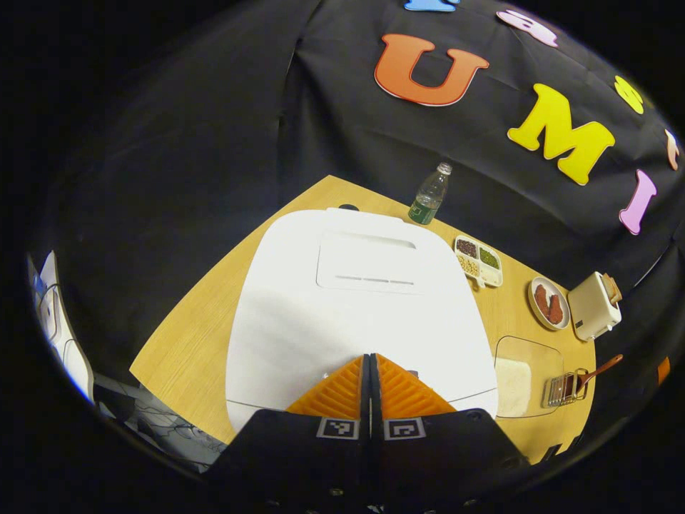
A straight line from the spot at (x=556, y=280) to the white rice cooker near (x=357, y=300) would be 85.4 centimetres long.
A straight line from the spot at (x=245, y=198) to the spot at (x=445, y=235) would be 66.0 centimetres long.
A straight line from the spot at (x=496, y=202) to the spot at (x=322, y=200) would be 51.9 centimetres long.
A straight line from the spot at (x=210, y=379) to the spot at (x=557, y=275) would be 102.5 centimetres long.
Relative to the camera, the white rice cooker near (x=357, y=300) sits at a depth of 19.9 centimetres.
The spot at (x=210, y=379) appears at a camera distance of 23.6 centimetres.
